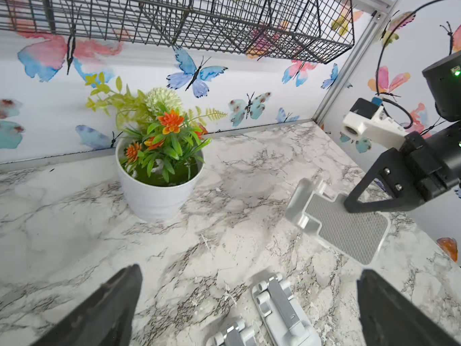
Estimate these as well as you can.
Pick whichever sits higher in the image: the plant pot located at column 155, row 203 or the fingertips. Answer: the plant pot located at column 155, row 203
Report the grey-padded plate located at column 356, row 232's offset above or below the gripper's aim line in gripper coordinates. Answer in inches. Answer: down: 4.4 inches
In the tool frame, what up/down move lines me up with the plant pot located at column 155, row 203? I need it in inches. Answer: down: 5.0 inches
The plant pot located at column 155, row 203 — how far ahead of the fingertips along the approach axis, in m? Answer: roughly 0.200 metres
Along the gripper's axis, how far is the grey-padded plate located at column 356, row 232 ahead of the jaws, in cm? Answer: roughly 13.2 centimetres
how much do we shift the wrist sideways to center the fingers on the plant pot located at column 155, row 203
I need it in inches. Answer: left: 5.1 inches
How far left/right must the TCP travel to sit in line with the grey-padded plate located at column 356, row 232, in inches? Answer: right: 5.0 inches
